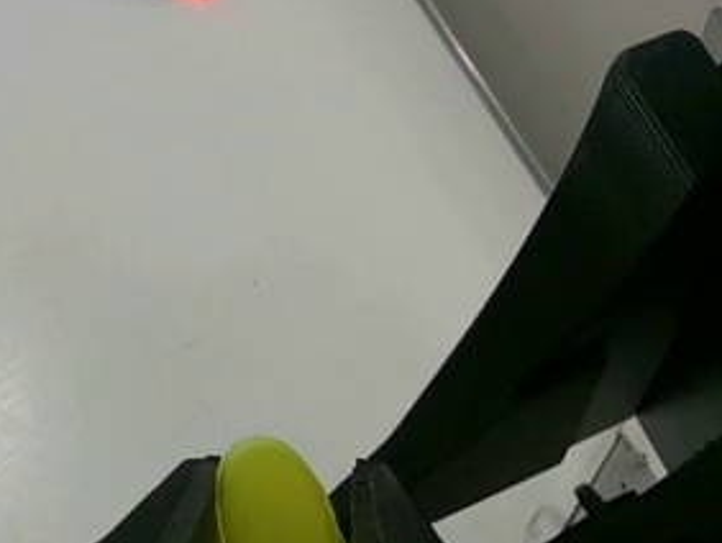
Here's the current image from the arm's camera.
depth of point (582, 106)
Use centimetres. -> I'd say 85.0 centimetres.
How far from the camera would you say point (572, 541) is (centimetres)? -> Point (572, 541) sits about 15.0 centimetres away.
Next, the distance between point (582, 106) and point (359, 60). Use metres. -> I get 0.245 metres.
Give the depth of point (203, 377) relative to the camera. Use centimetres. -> Roughly 48.3 centimetres.
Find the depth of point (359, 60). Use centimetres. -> 68.8 centimetres.
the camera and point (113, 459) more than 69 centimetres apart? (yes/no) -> No
